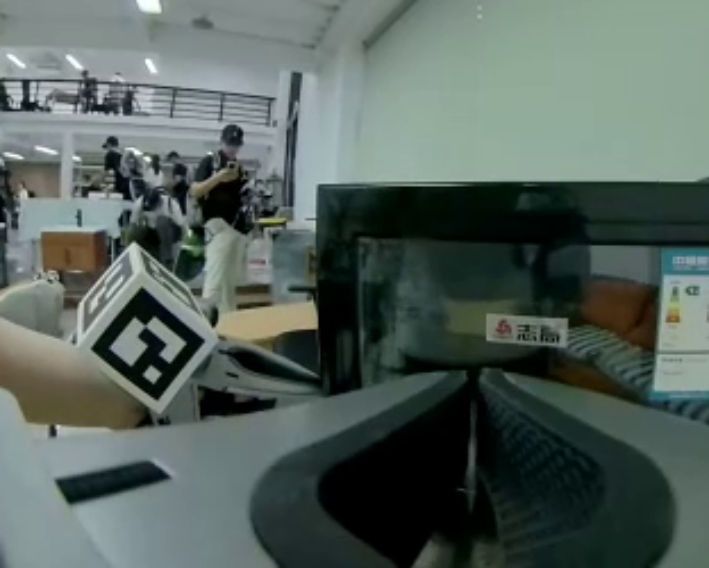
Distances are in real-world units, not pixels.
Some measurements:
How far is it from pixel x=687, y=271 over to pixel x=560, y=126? I'd say 1.13 m.
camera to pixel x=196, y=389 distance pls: It's roughly 0.25 m from the lens.
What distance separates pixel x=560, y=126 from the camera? It's about 0.98 m away.
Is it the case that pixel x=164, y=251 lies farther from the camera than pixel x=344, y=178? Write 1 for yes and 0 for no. 1
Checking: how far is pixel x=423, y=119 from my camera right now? Roughly 1.91 m from the viewpoint.
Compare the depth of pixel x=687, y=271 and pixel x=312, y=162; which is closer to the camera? I'd say pixel x=687, y=271.
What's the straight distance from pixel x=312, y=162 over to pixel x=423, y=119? They're about 2.10 m apart.
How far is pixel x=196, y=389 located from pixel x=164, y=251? Straight line: 3.93 m.
